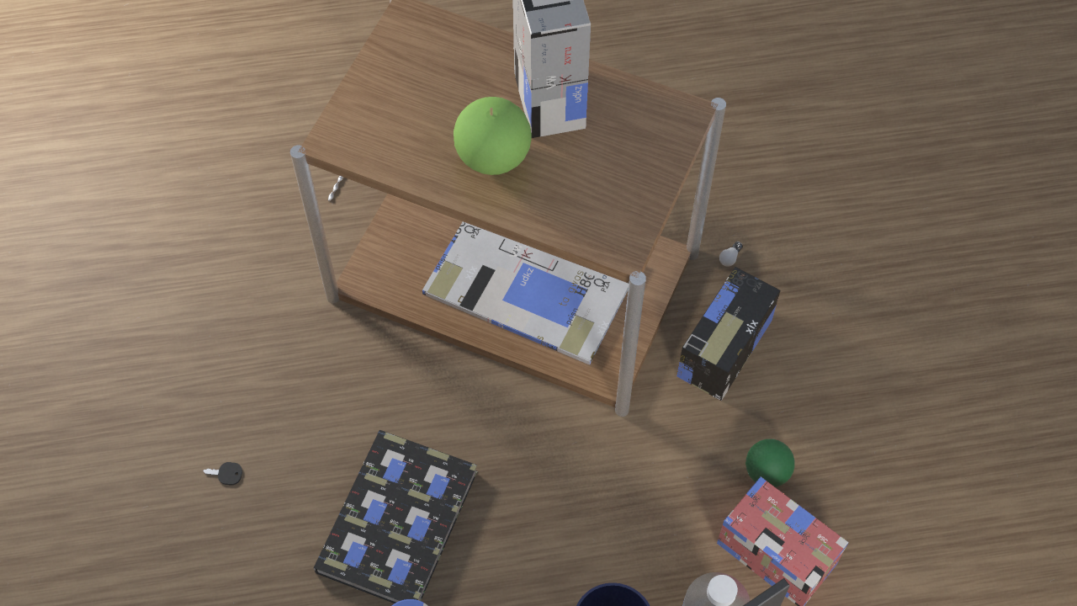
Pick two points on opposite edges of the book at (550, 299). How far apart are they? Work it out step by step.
Physical span ≈ 22.8 cm
Endpoints: (444, 254), (609, 324)
Apparent span = √((609 − 444)² + (324 − 254)²) = 179 px
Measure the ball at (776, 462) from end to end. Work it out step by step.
Physical span ≈ 5.5 cm
Endpoints: (747, 456), (794, 467)
Apparent span = √((794 − 747)² + (467 − 456)²) = 48 px
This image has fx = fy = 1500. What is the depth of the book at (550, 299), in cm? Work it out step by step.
Distance from the camera = focal length × physical span / apparent span = 1500 × 22.8 / 179 = 191.1 cm
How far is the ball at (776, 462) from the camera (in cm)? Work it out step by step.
Distance from the camera = focal length × physical span / apparent span = 1500 × 5.5 / 48 = 171.9 cm
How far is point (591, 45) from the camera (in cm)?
207.6
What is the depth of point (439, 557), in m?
1.715
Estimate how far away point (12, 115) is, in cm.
201.7
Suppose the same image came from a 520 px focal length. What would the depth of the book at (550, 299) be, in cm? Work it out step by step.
Distance from the camera = focal length × physical span / apparent span = 520 × 22.8 / 179 = 66.2 cm
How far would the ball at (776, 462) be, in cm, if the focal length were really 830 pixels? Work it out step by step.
Distance from the camera = focal length × physical span / apparent span = 830 × 5.5 / 48 = 95.1 cm
